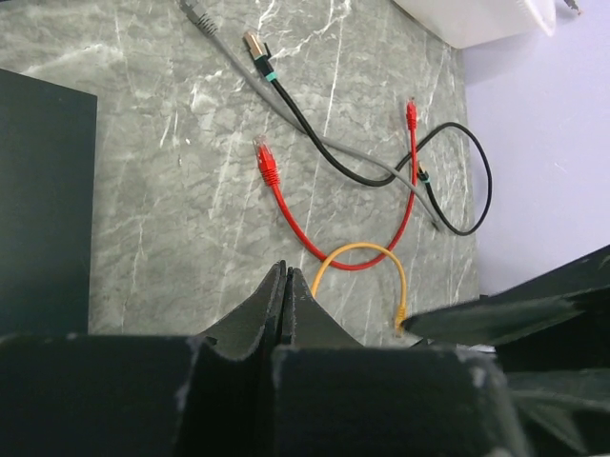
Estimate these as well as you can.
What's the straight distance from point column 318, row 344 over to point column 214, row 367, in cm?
The distance is about 4 centimeters.
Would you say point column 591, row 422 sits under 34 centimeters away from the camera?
yep
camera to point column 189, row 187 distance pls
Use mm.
It's 276 millimeters away.
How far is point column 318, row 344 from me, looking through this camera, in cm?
Somewhere near 8 centimeters.
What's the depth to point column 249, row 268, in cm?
It's roughly 31 centimeters from the lens.
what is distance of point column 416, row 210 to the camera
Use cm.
Somewhere near 53 centimeters.
